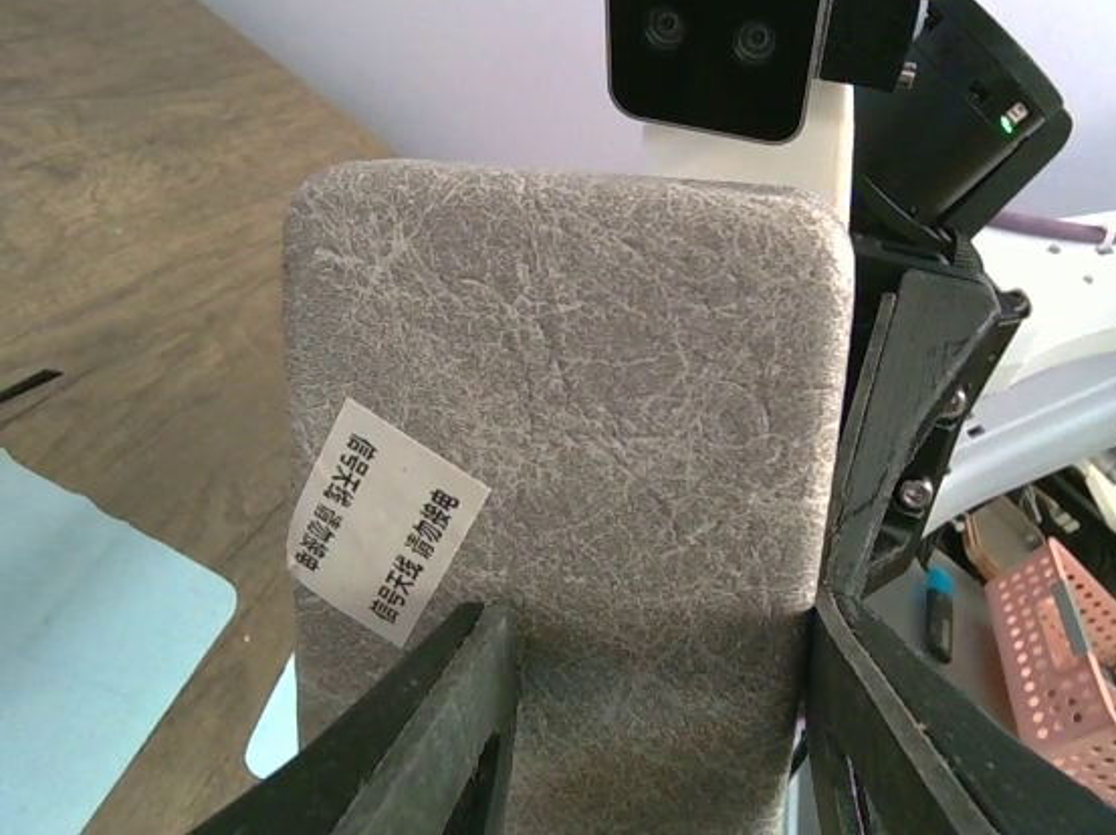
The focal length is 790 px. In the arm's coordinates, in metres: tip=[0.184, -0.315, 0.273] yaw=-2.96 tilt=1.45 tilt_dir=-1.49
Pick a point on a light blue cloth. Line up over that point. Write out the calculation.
Light blue cloth: at (109, 618)
Spot straight below the gripper: (659, 645)
Gap right in the picture ~ -0.064 m
Gap up in the picture ~ 0.135 m
Picture right, in the arm's axes = (cos(yaw), sin(yaw)) = (cos(-2.96), sin(-2.96)) = (-0.984, -0.181)
Picture up, in the arm's axes = (-sin(yaw), cos(yaw)) = (0.181, -0.984)
Move = gap right * picture right + gap up * picture up = -0.064 * (-0.984, -0.181) + 0.135 * (0.181, -0.984) = (0.087, -0.121) m
Goal = tip + move = (0.184, -0.315) + (0.087, -0.121) = (0.271, -0.436) m
Distance to move = sqrt(0.087**2 + (-0.121)**2) = 0.149 m
Lined up before the move (within 0.02 m)? 0.149 >= 0.02, so no
